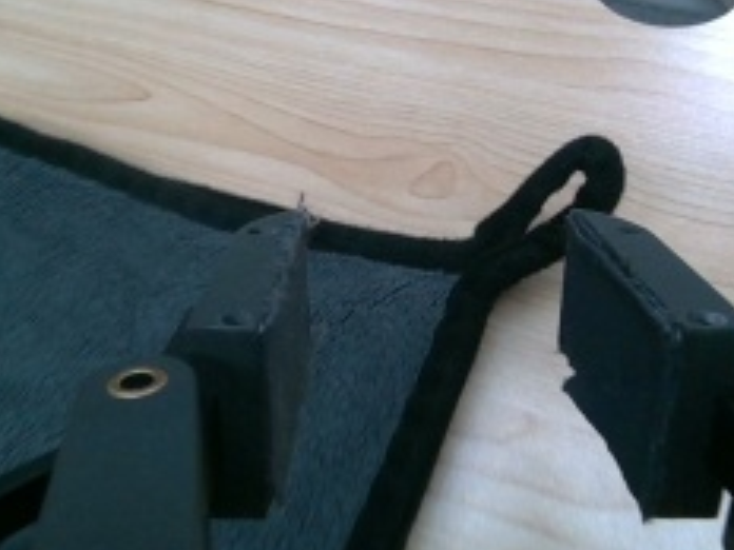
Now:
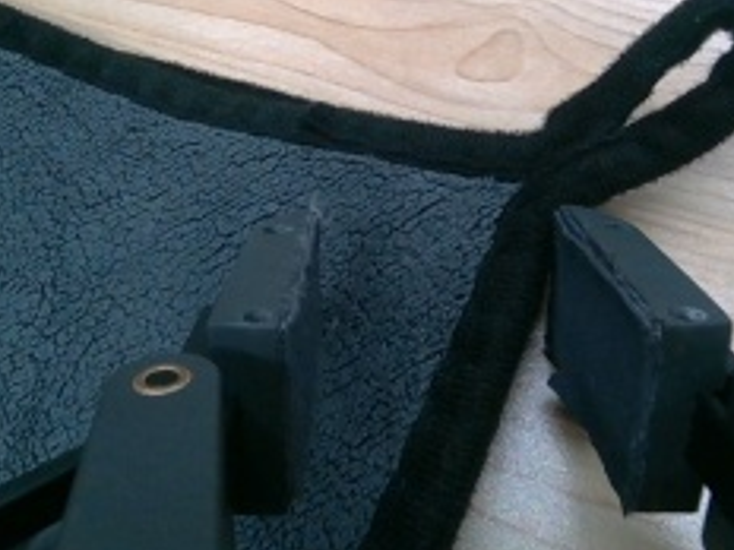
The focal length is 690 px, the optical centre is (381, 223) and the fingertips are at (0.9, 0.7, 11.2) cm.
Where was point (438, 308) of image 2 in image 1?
[408, 359]
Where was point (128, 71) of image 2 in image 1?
[176, 194]
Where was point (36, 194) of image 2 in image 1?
[110, 285]
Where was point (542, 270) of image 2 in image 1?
[472, 330]
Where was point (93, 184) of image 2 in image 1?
[154, 278]
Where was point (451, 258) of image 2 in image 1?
[417, 324]
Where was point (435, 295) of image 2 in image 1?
[406, 350]
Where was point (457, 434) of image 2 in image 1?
[419, 442]
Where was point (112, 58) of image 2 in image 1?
[163, 184]
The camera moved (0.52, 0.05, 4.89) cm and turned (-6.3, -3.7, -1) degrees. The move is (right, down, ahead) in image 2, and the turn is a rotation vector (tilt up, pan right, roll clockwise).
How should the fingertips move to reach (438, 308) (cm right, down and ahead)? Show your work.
Match in image 1: (408, 359)
Lens distortion: small
With the camera's turn undone = (408, 359) rotated by (6.3, 3.7, 1) degrees = (450, 283)
Disparity in y = 283 − 308 = -25 px
Pixels from centre = 283 − 223 = 60 px
Depth = (focal length × move down − pixels from centre × move ahead) ÷ disparity = (690 × 0.05 − 60 × 4.89) ÷ (-25) = (34.5 − 293.4) ÷ (-25) = -258.9 ÷ (-25) = 10.4 cm
Right of the camera = (x − centre x) × depth ÷ focal length = (438 − 381) × 10.4 ÷ 690 = 0.9 cm
Down from the camera = (y − centre y) × depth ÷ focal length = (308 − 223) × 10.4 ÷ 690 = 1.3 cm
Offset = (right, down, depth) − fingertips = (0.9, 1.3, 10.4) − (0.9, 0.7, 11.2) = (0.0, 0.6, -0.8) cm
Is that point where the fingertips would close? yes
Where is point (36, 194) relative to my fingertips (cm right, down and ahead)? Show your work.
Match in image 1: (110, 285)
Lens distortion: small
With the camera's turn undone = (110, 285) rotated by (6.3, 3.7, 1) degrees = (161, 204)
Disparity in x = 161 − 36 = 125 px
Pixels from centre = 161 − 381 = -220 px
Depth = (focal length × move right − pixels from centre × move ahead) ÷ disparity = (690 × 0.52 − (-220) × 4.89) ÷ 125 = (358.8 − (-1075.8)) ÷ 125 = 1434.6 ÷ 125 = 11.5 cm
Right of the camera = (x − centre x) × depth ÷ focal length = (36 − 381) × 11.5 ÷ 690 = -5.8 cm
Down from the camera = (y − centre y) × depth ÷ focal length = (194 − 223) × 11.5 ÷ 690 = -0.5 cm
Offset = (right, down, depth) − fingertips = (-5.8, -0.5, 11.5) − (0.9, 0.7, 11.2) = (-6.7, -1.2, 0.3) cm
Is that point where the fingertips would close? no
